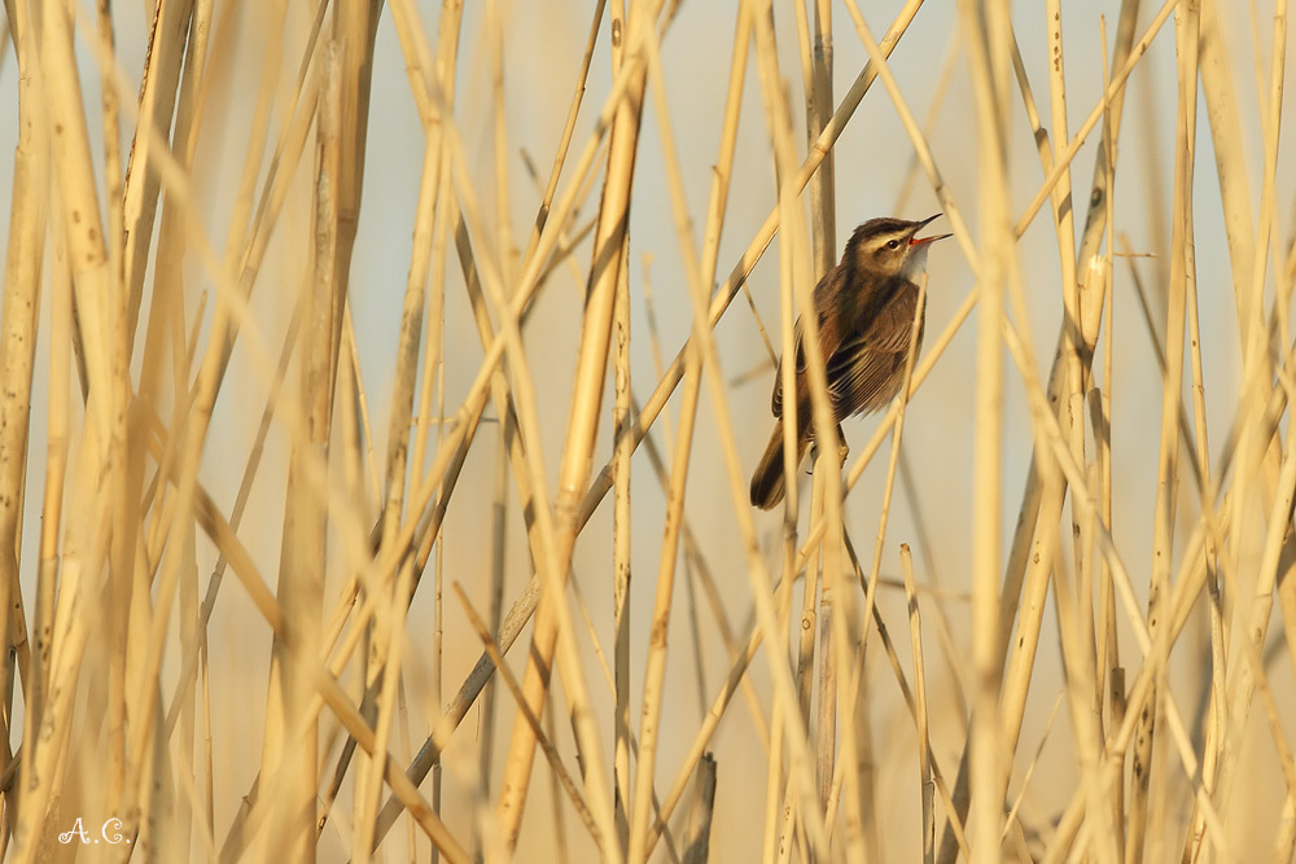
What's the camera's distance to the small brown bird?
A: 1346 millimetres
B: 278 millimetres
C: 612 millimetres
=> C
How far does the camera sit from the point at [78, 233]?
A: 348 millimetres
B: 160 millimetres
=> A
I want to know how far the point at [367, 671] is from the camera.
A: 93 millimetres
B: 191 millimetres
C: 393 millimetres
=> C
How much distance separates the camera from the point at [432, 267]?
A: 393 millimetres
B: 192 millimetres
C: 94 millimetres
D: 46 millimetres
=> A
